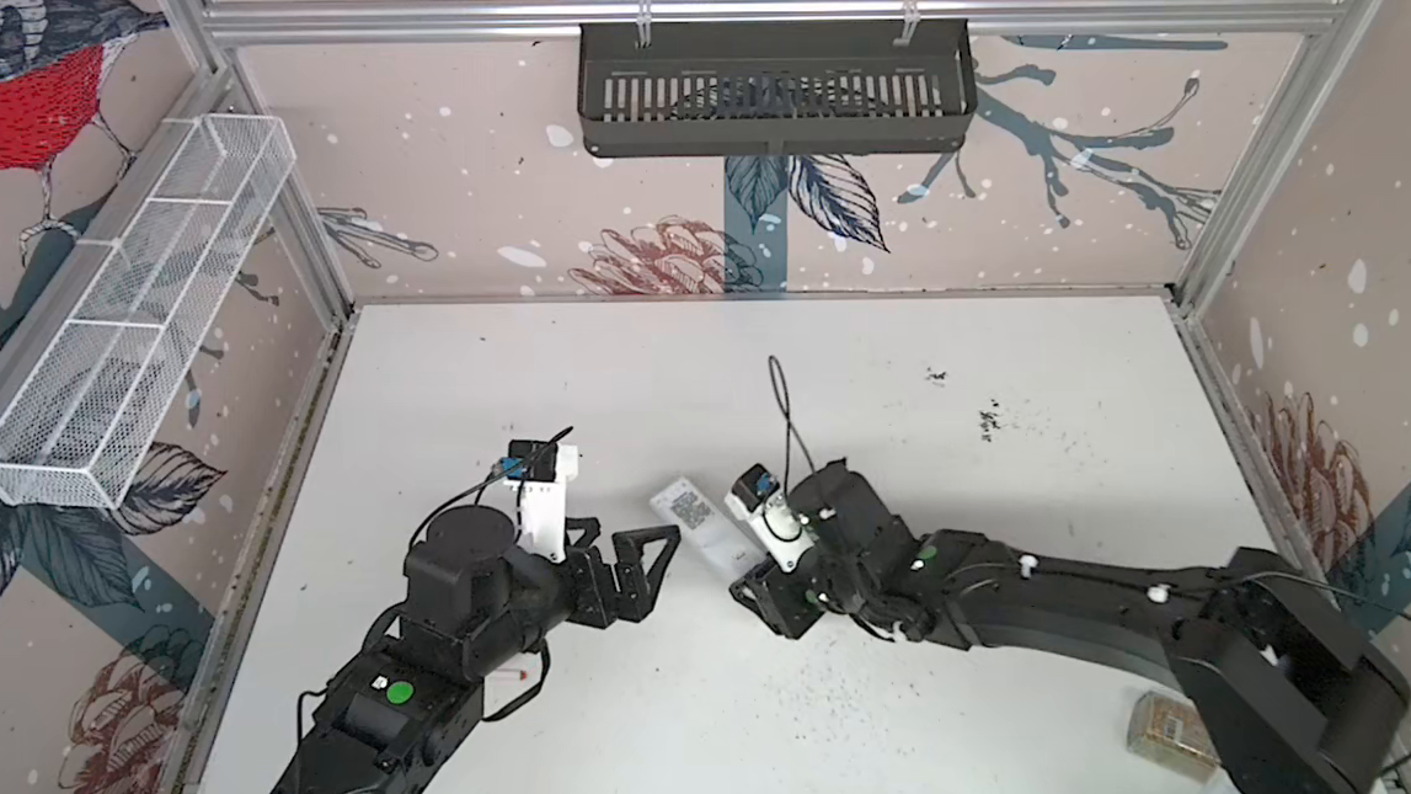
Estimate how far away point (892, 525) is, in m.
0.712
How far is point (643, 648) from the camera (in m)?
0.927
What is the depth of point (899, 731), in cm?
86.8
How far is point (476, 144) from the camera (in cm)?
112.4
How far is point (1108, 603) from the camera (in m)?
0.539
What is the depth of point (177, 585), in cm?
94.2
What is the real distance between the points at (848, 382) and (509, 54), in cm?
56.9
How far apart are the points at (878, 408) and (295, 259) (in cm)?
80.3
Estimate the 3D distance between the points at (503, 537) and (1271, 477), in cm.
96.4
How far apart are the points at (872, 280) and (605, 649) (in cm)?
64.0
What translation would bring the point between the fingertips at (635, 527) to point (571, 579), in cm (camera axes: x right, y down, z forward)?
-4.0, 2.4, -9.1
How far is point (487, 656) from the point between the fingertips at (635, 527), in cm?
18.8
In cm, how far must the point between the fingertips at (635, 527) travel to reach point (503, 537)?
19.4
